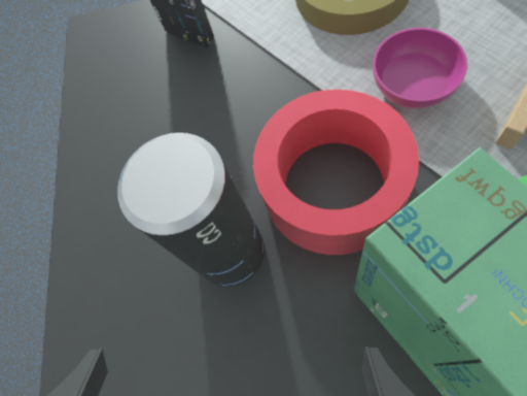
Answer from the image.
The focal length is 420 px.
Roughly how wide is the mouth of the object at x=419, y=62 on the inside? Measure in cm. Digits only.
6.6
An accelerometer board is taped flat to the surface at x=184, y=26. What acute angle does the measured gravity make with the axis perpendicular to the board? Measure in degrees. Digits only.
90
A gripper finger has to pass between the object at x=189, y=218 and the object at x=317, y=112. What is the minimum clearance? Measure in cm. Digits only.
1.3
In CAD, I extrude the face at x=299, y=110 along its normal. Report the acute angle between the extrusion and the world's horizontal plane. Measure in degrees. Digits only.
90
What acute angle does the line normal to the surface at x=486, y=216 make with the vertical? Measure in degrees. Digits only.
0
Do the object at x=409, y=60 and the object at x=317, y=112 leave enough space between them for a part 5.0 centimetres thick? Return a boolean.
false
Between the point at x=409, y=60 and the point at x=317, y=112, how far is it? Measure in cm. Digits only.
11.1
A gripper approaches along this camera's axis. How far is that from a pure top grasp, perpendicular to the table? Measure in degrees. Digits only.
24
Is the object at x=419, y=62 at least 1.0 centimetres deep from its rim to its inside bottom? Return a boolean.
true
